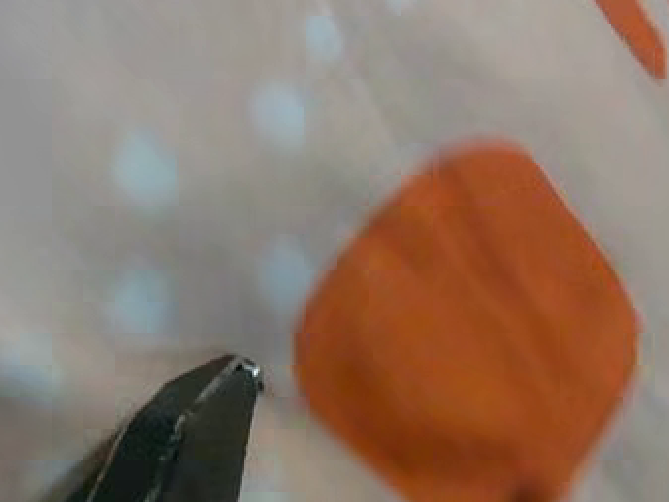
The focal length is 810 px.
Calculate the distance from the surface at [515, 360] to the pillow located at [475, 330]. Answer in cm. The distance is about 1.0 cm.
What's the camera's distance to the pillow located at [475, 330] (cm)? Maybe 13.1 cm.
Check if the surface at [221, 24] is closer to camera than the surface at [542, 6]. Yes
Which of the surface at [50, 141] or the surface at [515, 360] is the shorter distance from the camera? The surface at [50, 141], it seems.
